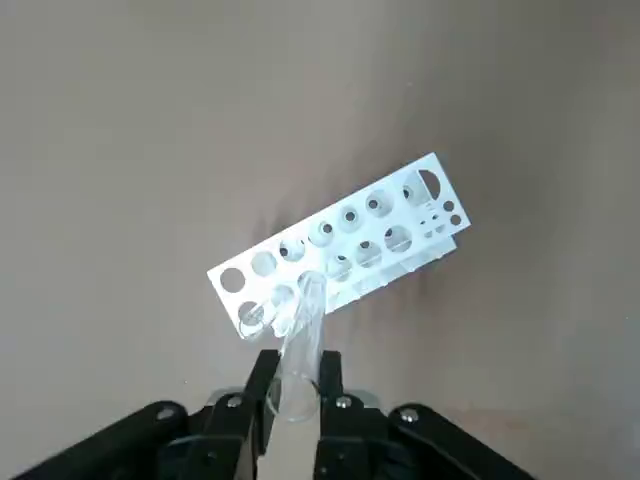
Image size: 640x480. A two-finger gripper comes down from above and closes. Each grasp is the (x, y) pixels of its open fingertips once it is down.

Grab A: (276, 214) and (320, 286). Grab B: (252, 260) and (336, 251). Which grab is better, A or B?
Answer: A

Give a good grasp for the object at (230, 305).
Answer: [[311, 203], [358, 289]]

